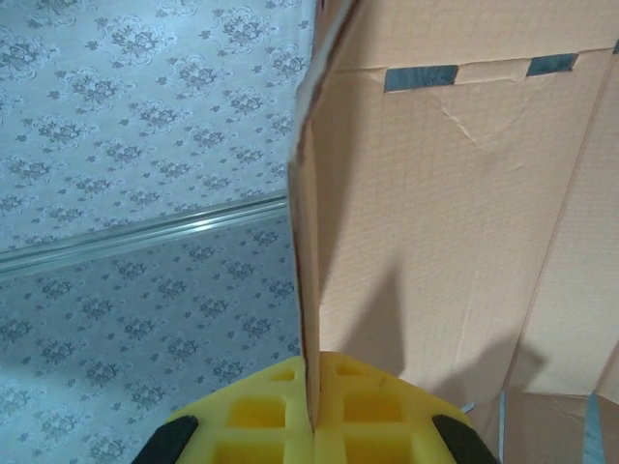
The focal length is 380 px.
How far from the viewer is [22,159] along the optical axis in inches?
20.77

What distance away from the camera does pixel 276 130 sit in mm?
643

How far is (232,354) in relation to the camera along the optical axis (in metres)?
0.64

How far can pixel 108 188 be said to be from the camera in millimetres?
628

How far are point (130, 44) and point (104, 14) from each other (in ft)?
0.13

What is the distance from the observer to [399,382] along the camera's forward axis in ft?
0.25

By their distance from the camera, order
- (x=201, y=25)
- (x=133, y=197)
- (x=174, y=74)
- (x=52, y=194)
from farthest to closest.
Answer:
(x=133, y=197) > (x=52, y=194) > (x=174, y=74) > (x=201, y=25)

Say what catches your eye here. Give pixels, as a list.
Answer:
- box (464, 242)

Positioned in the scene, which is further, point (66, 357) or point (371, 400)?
point (66, 357)

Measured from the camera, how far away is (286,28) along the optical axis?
19.47 inches

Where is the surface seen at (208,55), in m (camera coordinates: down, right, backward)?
(-0.232, -0.134, -0.491)

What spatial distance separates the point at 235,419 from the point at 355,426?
22mm

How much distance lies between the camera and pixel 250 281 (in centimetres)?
71.7

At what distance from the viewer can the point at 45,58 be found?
1.411 ft

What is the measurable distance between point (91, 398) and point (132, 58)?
510 mm

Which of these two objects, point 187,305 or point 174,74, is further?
point 187,305

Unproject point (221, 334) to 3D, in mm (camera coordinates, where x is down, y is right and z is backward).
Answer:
(180, -156, -661)

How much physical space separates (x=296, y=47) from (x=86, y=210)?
44.9 centimetres
